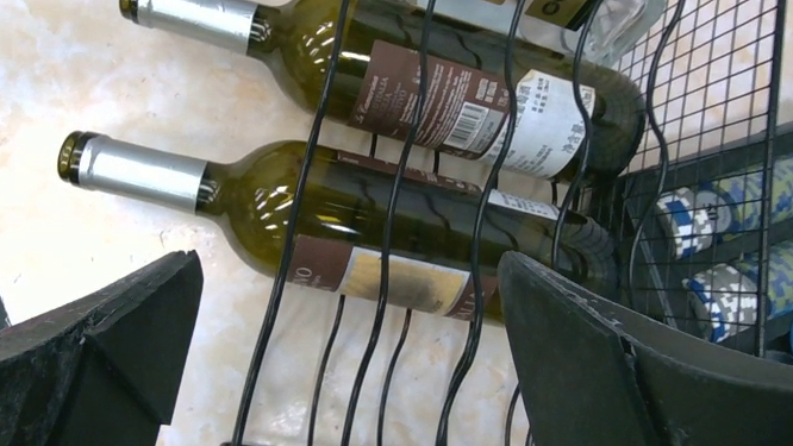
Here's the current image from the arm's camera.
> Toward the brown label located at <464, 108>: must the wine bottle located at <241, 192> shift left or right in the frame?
Right.
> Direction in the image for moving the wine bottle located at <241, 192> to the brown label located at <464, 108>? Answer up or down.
Up.
